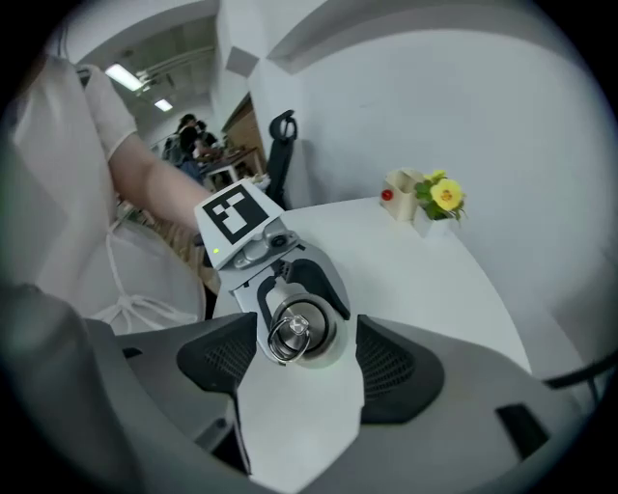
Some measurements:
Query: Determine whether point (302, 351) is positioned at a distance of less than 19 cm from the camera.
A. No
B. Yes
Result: B.
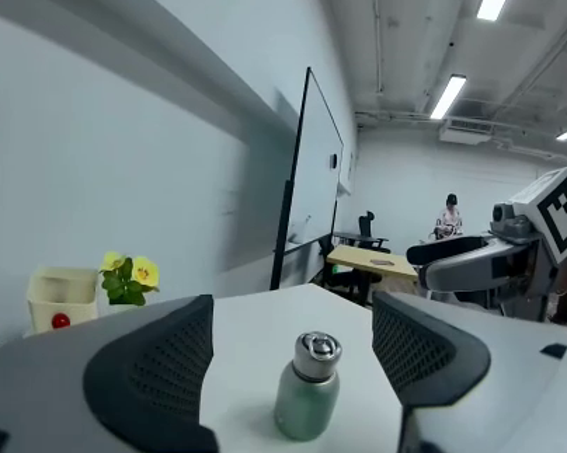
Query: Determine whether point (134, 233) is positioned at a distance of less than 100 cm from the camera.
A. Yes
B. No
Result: A.
